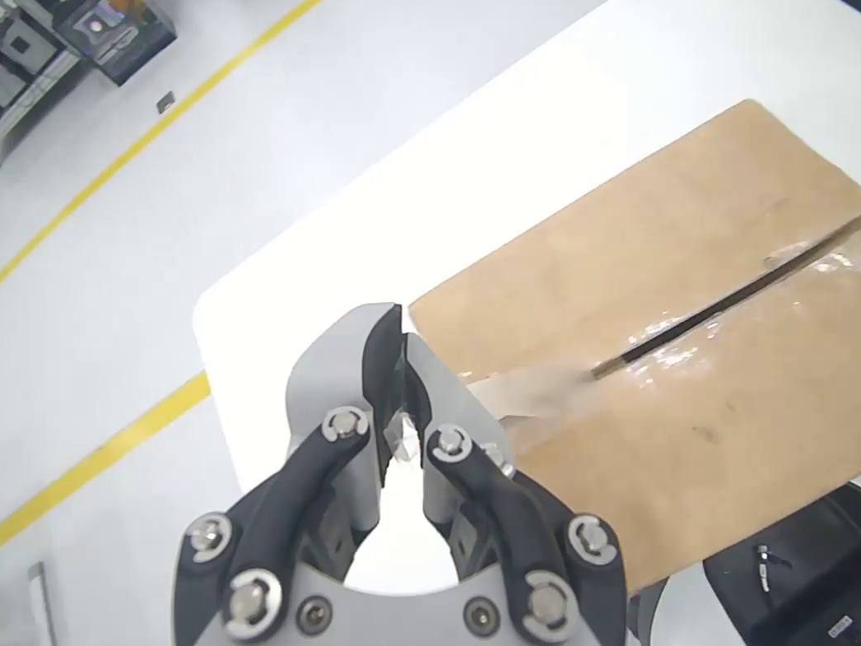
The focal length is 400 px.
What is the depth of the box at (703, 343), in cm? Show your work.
Physical size ≈ 24.3 cm
Endpoints: (605, 184), (803, 504)
Size in pixels = √((803 - 605)² + (504 - 184)²) = 376 px
Depth = focal length · physical size / size in pixels = 400 · 24.3 / 376 = 25.9 cm
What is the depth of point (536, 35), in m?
1.327
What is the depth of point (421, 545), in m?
0.430
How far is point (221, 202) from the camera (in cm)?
161.7
